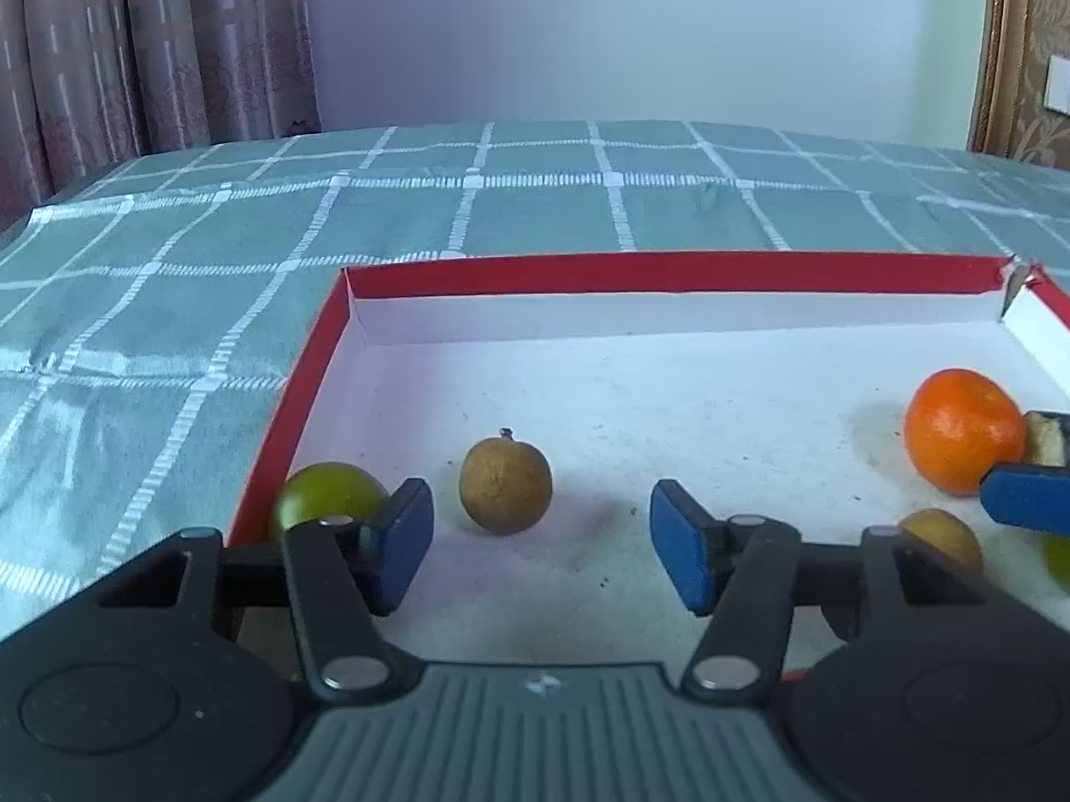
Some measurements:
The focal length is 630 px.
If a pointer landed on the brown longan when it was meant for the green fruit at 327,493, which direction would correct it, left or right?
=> left
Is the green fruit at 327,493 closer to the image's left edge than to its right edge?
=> yes
